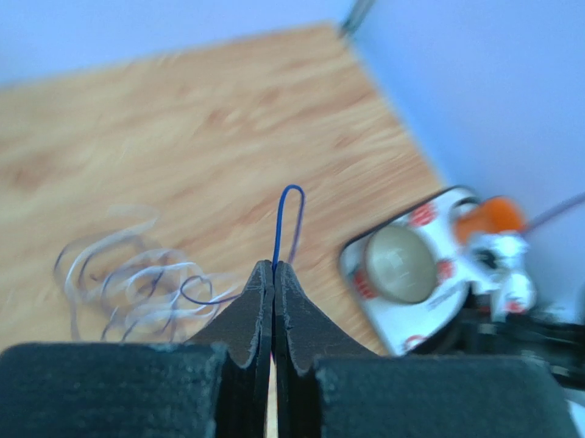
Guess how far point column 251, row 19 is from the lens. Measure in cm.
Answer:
about 74 cm
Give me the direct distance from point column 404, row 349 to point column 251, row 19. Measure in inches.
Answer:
about 25 in
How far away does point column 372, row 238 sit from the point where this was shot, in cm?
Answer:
about 61 cm
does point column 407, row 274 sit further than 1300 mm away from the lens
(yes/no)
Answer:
no
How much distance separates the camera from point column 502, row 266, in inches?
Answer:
about 14 in
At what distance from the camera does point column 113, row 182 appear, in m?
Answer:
about 0.57 m
